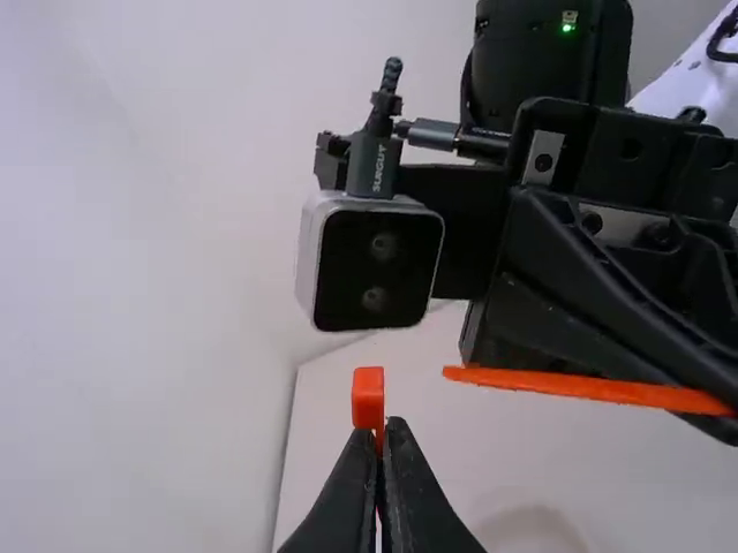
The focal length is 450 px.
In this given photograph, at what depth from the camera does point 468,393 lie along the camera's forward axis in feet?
2.39

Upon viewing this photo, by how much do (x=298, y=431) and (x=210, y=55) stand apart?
67.7 cm

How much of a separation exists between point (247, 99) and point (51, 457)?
0.61 metres

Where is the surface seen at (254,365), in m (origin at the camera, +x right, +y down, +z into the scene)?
(-0.239, 0.163, 0.862)

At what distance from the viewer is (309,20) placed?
74.0 centimetres

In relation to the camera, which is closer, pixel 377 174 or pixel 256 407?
pixel 377 174

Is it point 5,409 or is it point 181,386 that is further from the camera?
point 181,386

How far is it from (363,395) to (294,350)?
96.4 centimetres

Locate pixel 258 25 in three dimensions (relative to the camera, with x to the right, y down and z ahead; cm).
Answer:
(-19.9, -42.2, 73.8)

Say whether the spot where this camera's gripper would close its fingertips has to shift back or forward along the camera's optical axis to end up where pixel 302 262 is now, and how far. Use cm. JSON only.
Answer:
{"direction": "forward", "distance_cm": 5.3}

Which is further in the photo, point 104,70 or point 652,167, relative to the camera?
point 104,70

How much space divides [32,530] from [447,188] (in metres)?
0.45

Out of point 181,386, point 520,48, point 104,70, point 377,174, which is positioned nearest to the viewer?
point 377,174

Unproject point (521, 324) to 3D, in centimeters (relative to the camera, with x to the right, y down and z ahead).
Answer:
(4.3, 1.3, 13.5)

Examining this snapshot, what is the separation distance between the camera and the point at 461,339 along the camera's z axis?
18.0 centimetres

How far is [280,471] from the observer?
0.78 m

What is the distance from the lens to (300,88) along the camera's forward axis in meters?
0.78

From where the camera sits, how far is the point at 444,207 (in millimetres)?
157

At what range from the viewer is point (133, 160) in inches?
30.18

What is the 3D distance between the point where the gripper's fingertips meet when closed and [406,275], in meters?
0.07

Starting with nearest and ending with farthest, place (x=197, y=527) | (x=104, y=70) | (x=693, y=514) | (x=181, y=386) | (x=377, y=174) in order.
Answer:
1. (x=377, y=174)
2. (x=693, y=514)
3. (x=197, y=527)
4. (x=181, y=386)
5. (x=104, y=70)

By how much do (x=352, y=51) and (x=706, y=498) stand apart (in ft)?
2.58

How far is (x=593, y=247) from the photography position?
0.12 metres

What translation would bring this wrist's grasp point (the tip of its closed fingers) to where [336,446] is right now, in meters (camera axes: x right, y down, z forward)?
(-0.073, 0.244, 0.662)

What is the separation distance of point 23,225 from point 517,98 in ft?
1.77

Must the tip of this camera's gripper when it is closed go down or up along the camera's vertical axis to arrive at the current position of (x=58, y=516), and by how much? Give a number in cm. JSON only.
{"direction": "down", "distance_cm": 17.4}

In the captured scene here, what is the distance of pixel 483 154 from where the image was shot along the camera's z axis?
181 mm
